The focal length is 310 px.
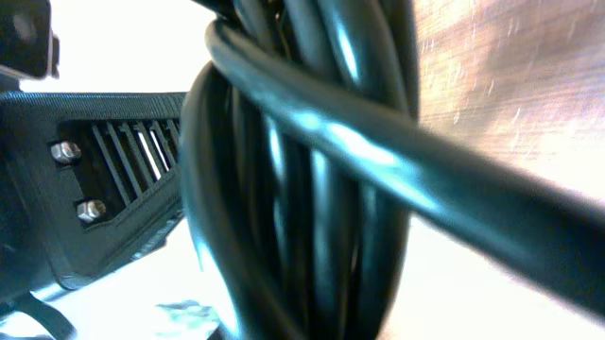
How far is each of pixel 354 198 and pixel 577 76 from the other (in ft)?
0.354

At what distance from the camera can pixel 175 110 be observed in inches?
4.26

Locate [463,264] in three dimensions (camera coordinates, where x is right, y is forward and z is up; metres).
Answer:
(0.095, 0.177, -0.056)

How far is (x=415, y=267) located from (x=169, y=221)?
0.182 metres

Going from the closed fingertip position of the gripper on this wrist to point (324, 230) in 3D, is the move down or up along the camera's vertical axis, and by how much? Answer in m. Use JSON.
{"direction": "up", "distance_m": 0.021}

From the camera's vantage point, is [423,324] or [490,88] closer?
[490,88]

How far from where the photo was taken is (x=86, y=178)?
0.092 m

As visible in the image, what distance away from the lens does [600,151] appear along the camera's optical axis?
109 mm

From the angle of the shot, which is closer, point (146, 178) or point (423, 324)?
point (146, 178)

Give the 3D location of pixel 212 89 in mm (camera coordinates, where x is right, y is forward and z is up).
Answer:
(-23, 80, 21)

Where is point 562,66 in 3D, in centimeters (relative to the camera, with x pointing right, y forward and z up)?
(10.0, 11.5, 3.9)

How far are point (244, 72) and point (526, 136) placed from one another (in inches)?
4.97

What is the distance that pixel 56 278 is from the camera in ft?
0.281

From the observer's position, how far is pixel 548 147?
0.124 m

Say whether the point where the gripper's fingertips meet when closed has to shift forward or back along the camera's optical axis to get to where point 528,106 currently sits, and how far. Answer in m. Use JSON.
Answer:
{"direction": "forward", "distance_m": 0.034}

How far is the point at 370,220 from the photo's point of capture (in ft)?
0.222

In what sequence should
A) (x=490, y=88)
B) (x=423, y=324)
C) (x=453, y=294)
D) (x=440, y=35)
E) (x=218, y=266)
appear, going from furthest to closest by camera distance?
(x=423, y=324)
(x=453, y=294)
(x=440, y=35)
(x=490, y=88)
(x=218, y=266)

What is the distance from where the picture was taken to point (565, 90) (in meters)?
0.116

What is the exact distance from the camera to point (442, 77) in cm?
17.1

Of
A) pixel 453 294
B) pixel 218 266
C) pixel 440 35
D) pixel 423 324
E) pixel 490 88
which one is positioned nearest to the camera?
pixel 218 266

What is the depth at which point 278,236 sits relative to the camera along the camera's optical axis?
7.4 centimetres

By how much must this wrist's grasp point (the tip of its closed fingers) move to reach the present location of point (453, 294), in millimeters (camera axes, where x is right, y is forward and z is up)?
(96, 95, -43)

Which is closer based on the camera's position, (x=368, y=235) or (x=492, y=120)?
(x=368, y=235)

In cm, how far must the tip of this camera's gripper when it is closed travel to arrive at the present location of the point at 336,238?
3.4

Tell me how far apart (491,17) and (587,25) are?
0.129ft

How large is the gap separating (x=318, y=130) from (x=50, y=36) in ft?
0.487

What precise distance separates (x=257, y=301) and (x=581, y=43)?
0.456 ft
